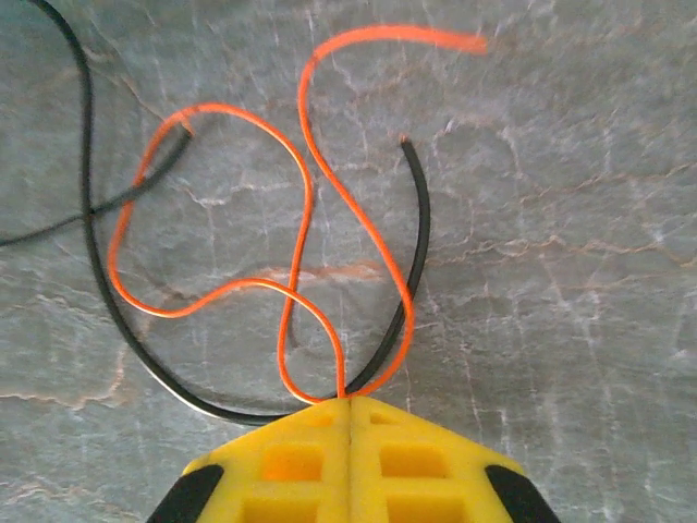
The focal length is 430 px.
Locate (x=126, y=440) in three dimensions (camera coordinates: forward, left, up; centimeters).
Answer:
(14.6, 7.8, -6.3)

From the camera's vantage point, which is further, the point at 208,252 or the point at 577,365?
the point at 208,252

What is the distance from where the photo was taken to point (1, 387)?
15.9 cm

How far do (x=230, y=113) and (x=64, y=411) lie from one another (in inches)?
4.78

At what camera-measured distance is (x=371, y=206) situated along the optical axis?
0.130m

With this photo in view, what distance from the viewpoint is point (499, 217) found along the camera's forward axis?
0.122 meters

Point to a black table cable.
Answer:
(424, 223)

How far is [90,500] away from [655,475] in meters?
0.178

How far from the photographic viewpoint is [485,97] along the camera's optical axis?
4.87 inches

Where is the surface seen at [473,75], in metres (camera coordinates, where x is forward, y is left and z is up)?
(0.125, -0.035, 0.054)

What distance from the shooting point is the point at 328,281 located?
0.434 ft

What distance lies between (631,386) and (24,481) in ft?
0.673

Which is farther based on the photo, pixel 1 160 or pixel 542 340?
pixel 1 160

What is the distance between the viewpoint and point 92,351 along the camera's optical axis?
0.150 meters

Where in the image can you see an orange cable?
(231, 107)

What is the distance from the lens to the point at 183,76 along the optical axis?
0.478 ft

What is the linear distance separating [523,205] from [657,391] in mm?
61

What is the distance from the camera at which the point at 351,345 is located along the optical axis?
13.0 cm
